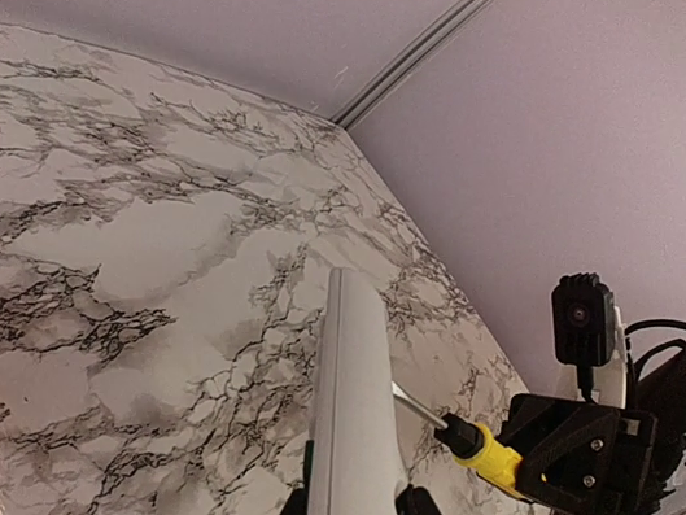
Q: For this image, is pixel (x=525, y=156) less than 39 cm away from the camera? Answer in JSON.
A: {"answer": false}
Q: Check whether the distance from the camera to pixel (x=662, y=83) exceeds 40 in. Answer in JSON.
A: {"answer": false}
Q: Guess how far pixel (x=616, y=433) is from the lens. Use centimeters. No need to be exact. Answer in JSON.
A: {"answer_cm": 20}
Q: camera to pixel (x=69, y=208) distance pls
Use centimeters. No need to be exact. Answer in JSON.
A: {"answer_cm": 24}
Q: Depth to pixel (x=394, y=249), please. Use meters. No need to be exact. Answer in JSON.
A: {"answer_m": 0.61}
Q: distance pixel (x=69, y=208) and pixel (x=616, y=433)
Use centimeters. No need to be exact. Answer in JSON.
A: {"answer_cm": 36}
